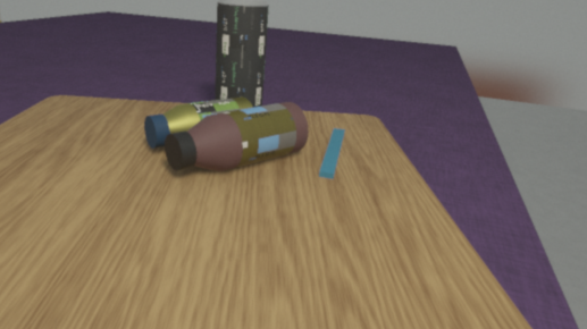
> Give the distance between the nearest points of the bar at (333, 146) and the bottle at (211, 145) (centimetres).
2.1
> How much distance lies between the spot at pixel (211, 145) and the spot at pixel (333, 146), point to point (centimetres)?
14.0
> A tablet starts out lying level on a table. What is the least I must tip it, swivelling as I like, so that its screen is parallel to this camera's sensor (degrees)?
66
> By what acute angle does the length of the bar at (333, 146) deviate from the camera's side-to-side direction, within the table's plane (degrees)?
80
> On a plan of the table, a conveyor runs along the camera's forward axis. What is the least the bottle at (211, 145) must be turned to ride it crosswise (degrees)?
42
